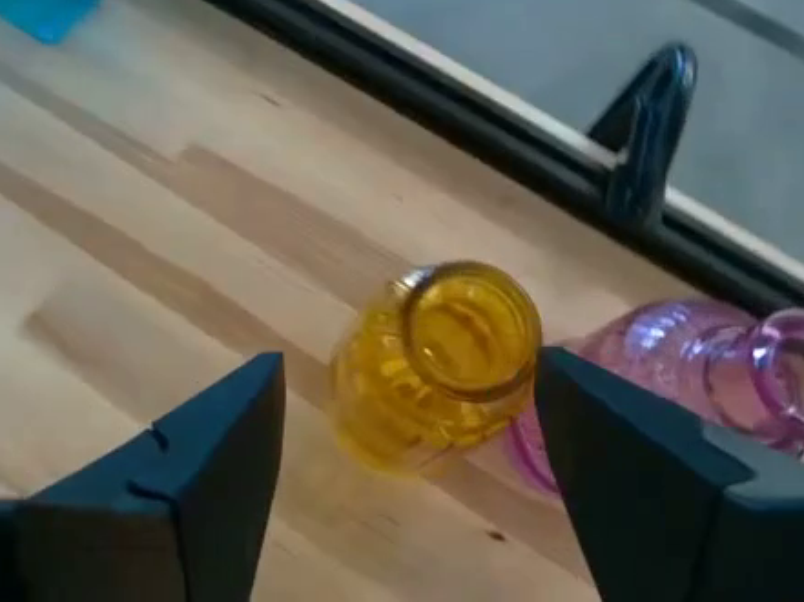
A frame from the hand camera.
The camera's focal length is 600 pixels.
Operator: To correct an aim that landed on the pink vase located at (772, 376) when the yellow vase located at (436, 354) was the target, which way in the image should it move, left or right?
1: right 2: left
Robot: 2: left
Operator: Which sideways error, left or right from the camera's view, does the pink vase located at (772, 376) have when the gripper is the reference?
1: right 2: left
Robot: 1: right
